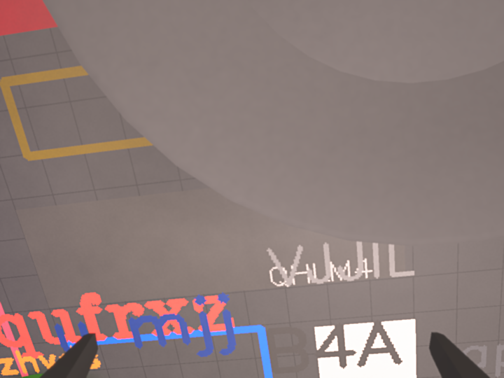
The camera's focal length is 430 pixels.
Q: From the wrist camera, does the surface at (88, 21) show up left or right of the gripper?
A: Going by the photo, left.
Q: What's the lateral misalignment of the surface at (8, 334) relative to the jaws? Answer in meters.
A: I'd say 0.116 meters left.
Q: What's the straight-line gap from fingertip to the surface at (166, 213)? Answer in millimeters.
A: Around 74 millimeters, I'd say.
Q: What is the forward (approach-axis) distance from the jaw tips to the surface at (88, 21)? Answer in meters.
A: Roughly 0.042 meters ahead of the tips.
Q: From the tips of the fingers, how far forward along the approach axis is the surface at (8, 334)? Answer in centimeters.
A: About 6.5 centimeters along the axis.
